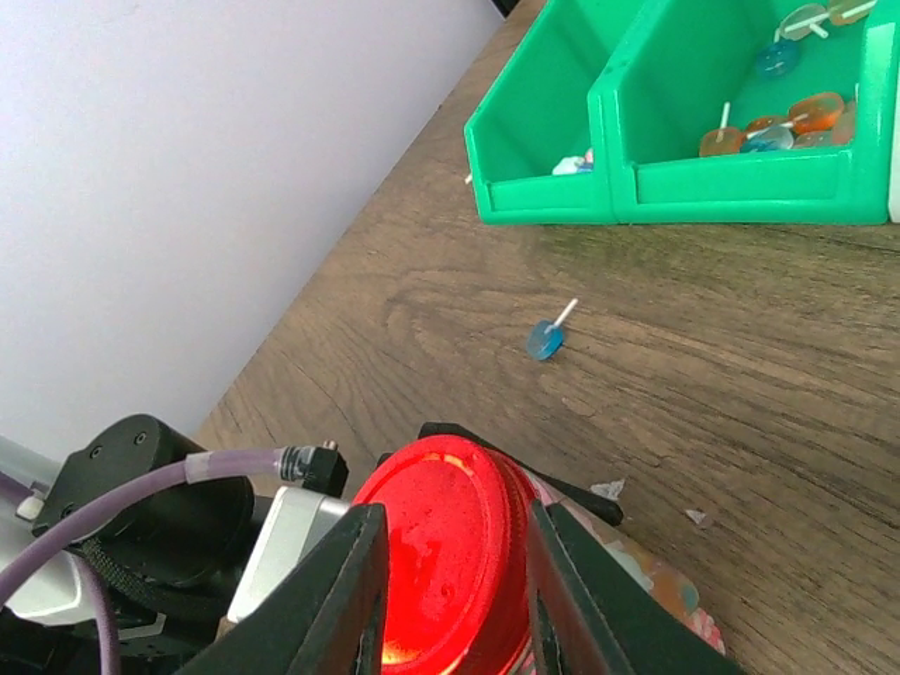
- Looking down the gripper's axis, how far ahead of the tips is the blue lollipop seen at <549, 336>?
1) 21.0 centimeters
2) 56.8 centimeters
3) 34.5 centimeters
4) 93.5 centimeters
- 1
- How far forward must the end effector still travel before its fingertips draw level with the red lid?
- 2.3 centimeters
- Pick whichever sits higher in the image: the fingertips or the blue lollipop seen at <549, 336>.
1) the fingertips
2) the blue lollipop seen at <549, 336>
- 2
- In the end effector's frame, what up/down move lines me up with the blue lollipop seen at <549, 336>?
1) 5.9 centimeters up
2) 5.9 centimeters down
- 2
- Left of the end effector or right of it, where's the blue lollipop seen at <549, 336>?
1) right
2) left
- 1
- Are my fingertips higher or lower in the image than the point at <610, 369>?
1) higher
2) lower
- 2
